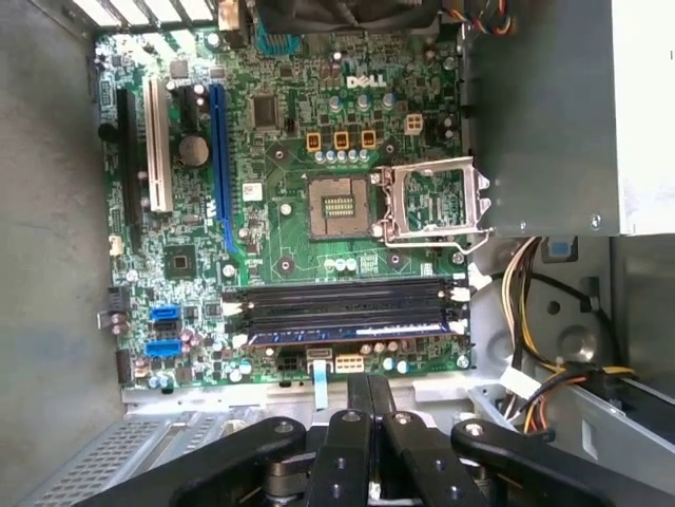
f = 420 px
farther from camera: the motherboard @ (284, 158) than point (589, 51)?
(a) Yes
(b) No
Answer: a
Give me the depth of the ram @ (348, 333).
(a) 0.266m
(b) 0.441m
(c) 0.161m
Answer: a
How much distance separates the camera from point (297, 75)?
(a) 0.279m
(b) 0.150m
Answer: a
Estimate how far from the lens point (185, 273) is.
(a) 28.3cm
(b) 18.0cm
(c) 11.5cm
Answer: a
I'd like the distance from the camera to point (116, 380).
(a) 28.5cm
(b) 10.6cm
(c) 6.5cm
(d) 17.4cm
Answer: a
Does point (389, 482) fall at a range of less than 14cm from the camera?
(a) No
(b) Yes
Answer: b
